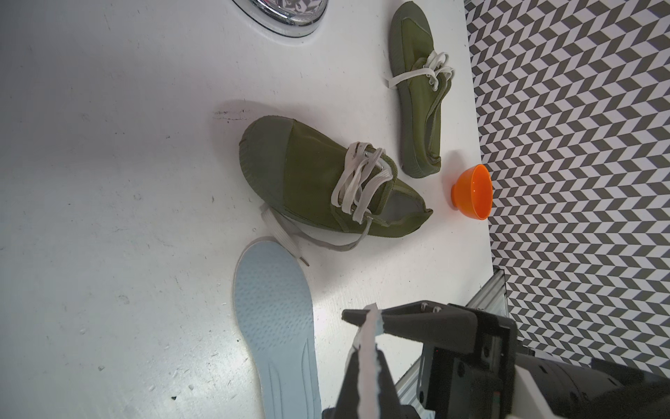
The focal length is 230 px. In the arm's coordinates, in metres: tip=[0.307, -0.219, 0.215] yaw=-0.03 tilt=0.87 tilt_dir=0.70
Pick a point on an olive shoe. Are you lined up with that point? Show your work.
Olive shoe: at (318, 182)
Going straight down, the gripper lands at: (226, 284)
Offset right in the picture ~ 0.064 m
Offset up in the picture ~ 0.094 m
Picture right, in the arm's axes = (cos(yaw), sin(yaw)) = (cos(-0.03), sin(-0.03)) = (1.000, -0.030)
Picture up, in the arm's axes = (-sin(yaw), cos(yaw)) = (0.030, 1.000)
Move = offset right * picture right + offset up * picture up = 0.064 * (1.000, -0.030) + 0.094 * (0.030, 1.000) = (0.067, 0.092) m
Target = tip + move = (0.307, -0.219) + (0.067, 0.092) = (0.374, -0.127) m
Distance to move = sqrt(0.067**2 + 0.092**2) = 0.114 m
Lined up (within 0.02 m)? 0.114 >= 0.02, so no
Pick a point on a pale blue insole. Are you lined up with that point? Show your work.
Pale blue insole: at (369, 348)
Going straight down, the gripper lands at: (226, 284)
Offset right in the picture ~ 0.000 m
Offset up in the picture ~ 0.004 m
Picture right, in the arm's axes = (cos(yaw), sin(yaw)) = (cos(-0.03), sin(-0.03)) = (1.000, -0.030)
Picture up, in the arm's axes = (-sin(yaw), cos(yaw)) = (0.030, 1.000)
Move = offset right * picture right + offset up * picture up = 0.000 * (1.000, -0.030) + 0.004 * (0.030, 1.000) = (0.000, 0.004) m
Target = tip + move = (0.307, -0.219) + (0.000, 0.004) = (0.307, -0.215) m
Distance to move = sqrt(0.000**2 + 0.004**2) = 0.004 m
Lined up (within 0.02 m)? 0.004 < 0.02, so yes
